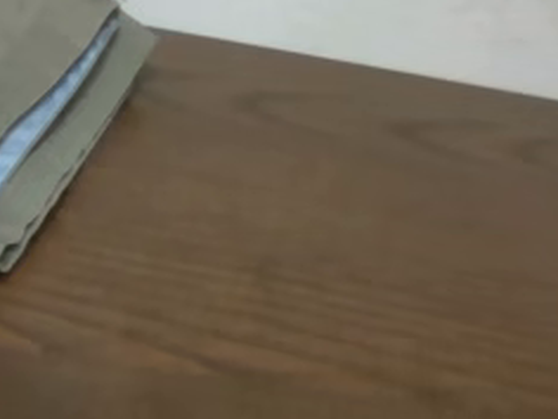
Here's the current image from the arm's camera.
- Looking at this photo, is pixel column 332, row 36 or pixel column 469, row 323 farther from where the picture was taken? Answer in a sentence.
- Of pixel column 332, row 36 and pixel column 469, row 323, the camera is farther from pixel column 332, row 36.
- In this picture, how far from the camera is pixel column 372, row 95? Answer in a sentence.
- The z-distance from the camera to pixel column 372, row 95 is 58.1 centimeters.
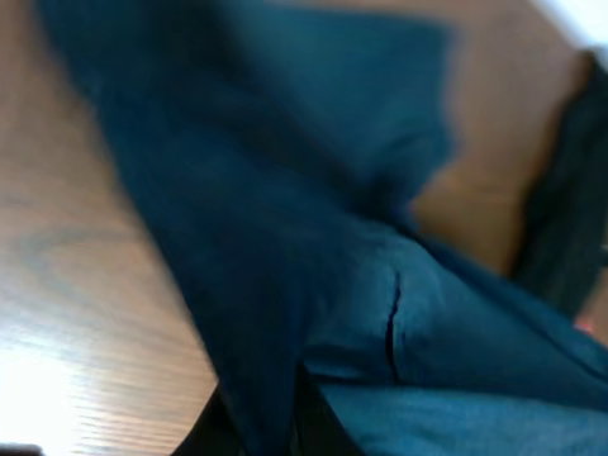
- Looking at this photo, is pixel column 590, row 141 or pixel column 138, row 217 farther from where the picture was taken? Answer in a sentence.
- Of pixel column 590, row 141 and pixel column 138, row 217, the camera is farther from pixel column 590, row 141.
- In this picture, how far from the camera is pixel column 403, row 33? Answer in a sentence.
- The z-distance from the camera to pixel column 403, row 33 is 51.2 centimeters.
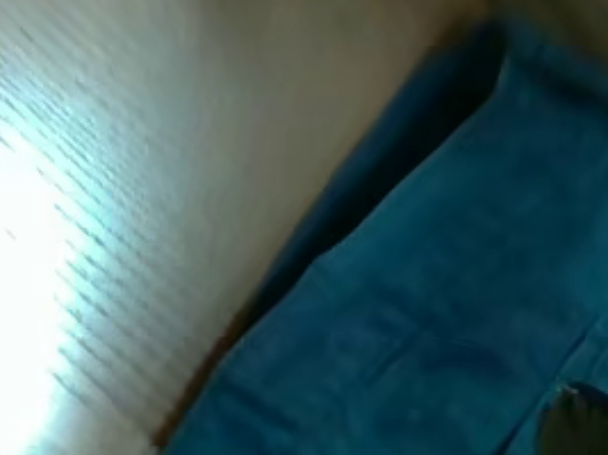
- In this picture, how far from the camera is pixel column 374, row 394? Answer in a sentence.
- The z-distance from the camera to pixel column 374, row 394 is 27.0 centimeters.
